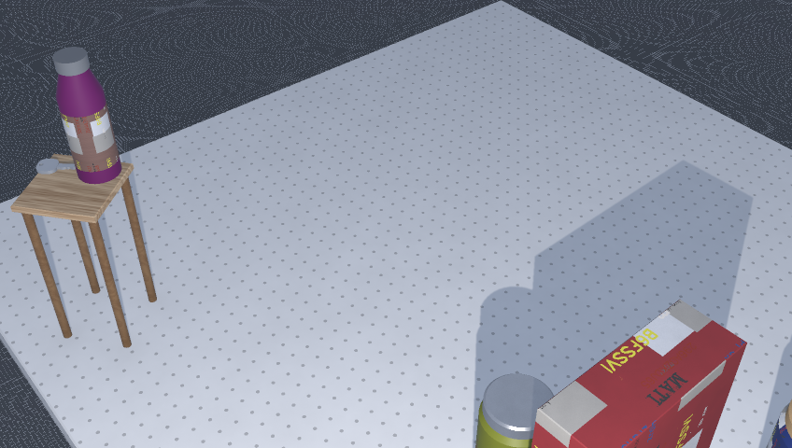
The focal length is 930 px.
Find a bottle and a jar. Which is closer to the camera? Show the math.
Bottle: at (85, 118), depth ≈ 86.3 cm
Jar: at (510, 412), depth ≈ 75.1 cm
Compare the depths: 75.1 < 86.3
Answer: jar
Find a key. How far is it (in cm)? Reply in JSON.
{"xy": [52, 166], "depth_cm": 92.8}
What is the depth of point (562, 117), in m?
1.34
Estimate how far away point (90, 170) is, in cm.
90.1
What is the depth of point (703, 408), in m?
0.73
